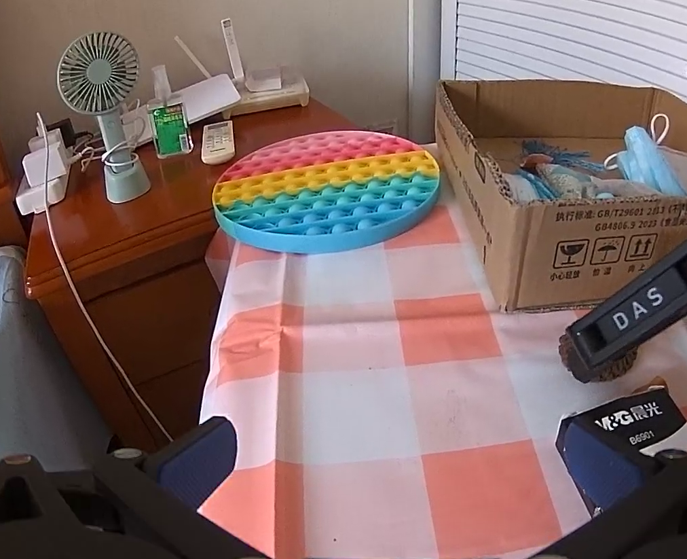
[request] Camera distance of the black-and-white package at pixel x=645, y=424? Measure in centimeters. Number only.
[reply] 19.8
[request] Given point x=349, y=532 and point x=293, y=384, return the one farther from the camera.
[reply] point x=293, y=384
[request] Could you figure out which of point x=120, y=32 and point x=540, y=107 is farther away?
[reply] point x=120, y=32
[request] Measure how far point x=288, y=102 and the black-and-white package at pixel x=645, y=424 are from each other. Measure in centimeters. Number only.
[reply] 73.2
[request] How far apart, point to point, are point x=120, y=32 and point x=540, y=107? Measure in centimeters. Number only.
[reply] 69.1
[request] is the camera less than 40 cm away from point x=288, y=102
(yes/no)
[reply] No.
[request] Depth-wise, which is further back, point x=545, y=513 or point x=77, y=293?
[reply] point x=77, y=293
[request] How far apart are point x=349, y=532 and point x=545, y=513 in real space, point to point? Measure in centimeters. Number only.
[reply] 8.8
